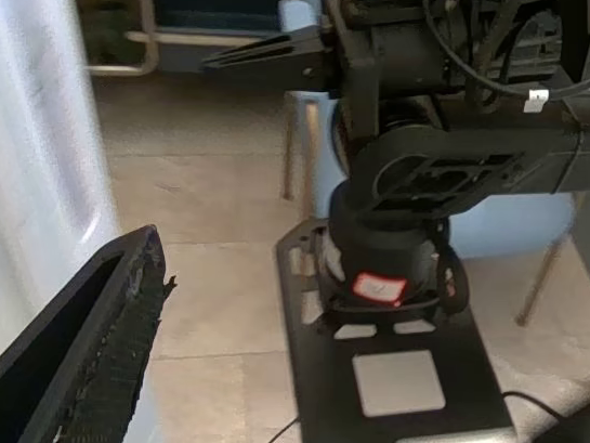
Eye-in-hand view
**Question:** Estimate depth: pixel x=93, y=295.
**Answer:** 0.11 meters

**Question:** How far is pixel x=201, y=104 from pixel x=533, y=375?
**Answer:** 1.20 meters

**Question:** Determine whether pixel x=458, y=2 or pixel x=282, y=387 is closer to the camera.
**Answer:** pixel x=458, y=2

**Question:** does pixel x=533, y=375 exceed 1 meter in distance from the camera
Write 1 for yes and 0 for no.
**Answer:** 1

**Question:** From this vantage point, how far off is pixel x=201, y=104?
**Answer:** 2.11 meters

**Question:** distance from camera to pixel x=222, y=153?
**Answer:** 1.97 meters

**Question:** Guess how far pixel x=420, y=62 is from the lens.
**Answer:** 0.43 meters

